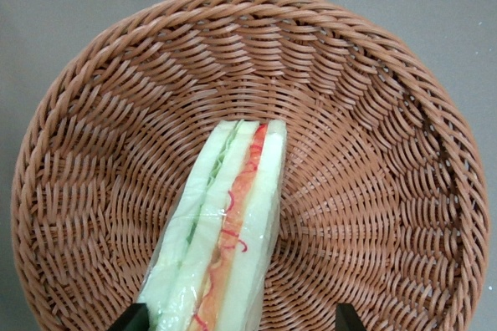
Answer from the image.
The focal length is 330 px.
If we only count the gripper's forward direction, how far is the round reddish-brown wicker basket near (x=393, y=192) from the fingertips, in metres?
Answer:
~0.074 m
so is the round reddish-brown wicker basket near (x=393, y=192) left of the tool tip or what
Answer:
Nope
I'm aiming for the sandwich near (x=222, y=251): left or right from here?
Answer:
Left
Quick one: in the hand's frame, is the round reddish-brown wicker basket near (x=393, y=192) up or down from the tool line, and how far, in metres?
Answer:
Up 0.049 m
